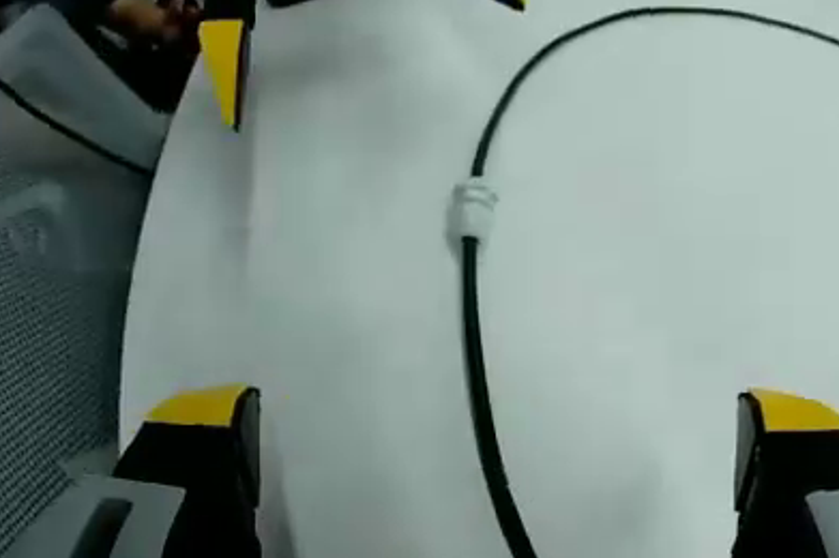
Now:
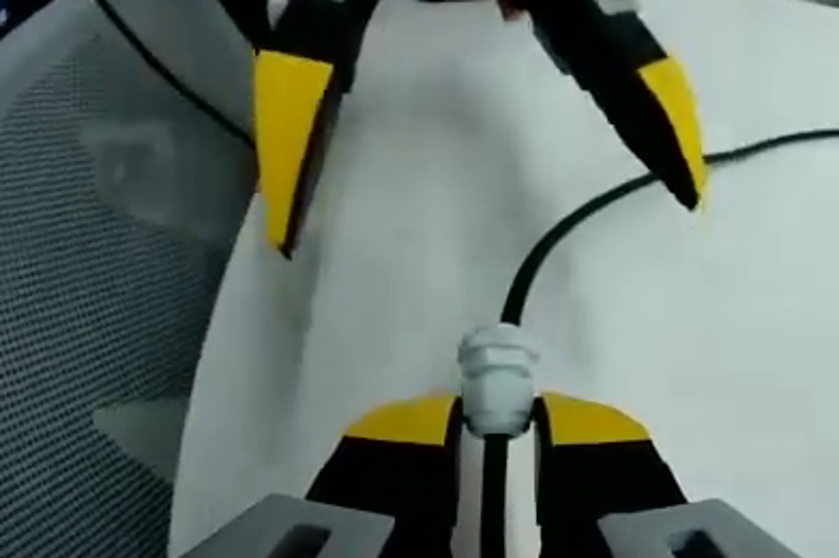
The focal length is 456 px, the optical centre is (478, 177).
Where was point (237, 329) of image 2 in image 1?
[156, 331]
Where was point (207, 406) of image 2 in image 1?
[144, 404]
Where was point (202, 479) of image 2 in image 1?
hidden
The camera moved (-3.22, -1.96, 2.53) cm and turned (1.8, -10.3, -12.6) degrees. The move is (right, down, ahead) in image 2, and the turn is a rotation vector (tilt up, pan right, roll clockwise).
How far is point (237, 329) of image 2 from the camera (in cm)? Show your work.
Same point in image 1: (156, 331)
Lens distortion: too large to triangulate
Depth ≈ 18.2 cm
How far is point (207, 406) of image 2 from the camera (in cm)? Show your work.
Same point in image 1: (144, 404)
Lens distortion: too large to triangulate
Depth ≈ 15.2 cm
